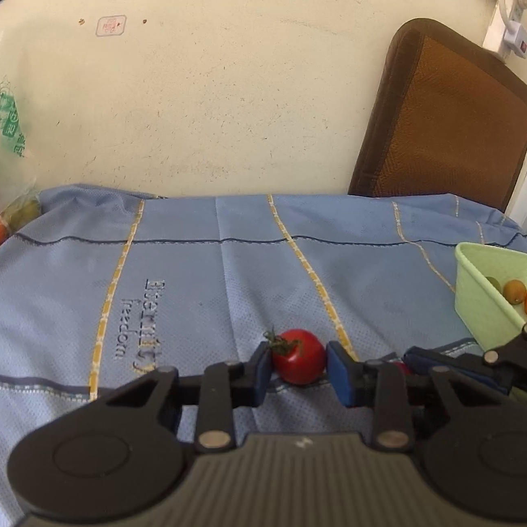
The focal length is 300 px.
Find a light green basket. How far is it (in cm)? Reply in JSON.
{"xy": [483, 300], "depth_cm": 20.1}
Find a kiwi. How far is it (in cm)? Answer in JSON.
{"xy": [514, 291], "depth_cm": 26.6}
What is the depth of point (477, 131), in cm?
37.6
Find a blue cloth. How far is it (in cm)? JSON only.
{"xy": [199, 284], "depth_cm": 21.4}
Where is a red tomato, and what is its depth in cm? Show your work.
Location: (299, 357)
Opposite edges: (295, 328), (303, 385)
Apparent size = √((303 - 295)² + (385 - 328)²) = 58 px
True size ≈ 2.9 cm
Distance = focal length · true size / apparent size = 300 · 2.9 / 58 = 15.0 cm
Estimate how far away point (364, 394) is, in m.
0.10
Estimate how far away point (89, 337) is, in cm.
14.7
